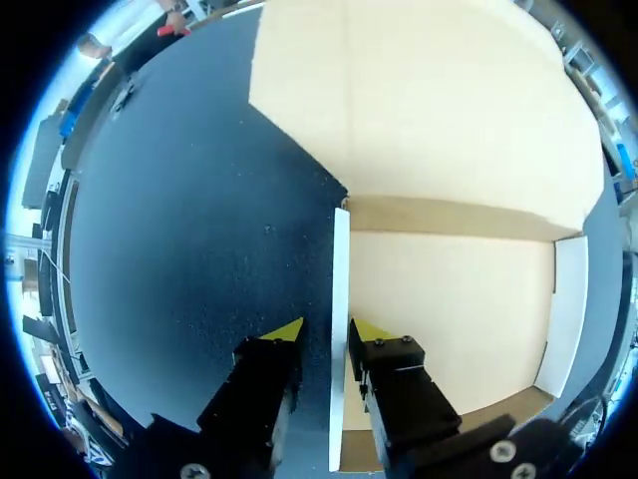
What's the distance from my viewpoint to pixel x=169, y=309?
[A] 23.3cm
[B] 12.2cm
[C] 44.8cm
[B] 12.2cm
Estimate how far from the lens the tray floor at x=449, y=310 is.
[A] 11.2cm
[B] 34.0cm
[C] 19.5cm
[A] 11.2cm
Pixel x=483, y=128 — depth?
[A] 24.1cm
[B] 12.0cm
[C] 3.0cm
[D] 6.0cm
[B] 12.0cm
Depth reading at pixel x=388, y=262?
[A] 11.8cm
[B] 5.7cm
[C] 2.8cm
[A] 11.8cm
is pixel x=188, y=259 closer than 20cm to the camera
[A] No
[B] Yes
[B] Yes
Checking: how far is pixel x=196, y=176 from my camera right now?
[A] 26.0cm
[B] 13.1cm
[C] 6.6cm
[B] 13.1cm
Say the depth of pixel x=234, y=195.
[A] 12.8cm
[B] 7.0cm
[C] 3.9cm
[A] 12.8cm
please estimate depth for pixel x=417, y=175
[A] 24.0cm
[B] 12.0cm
[B] 12.0cm
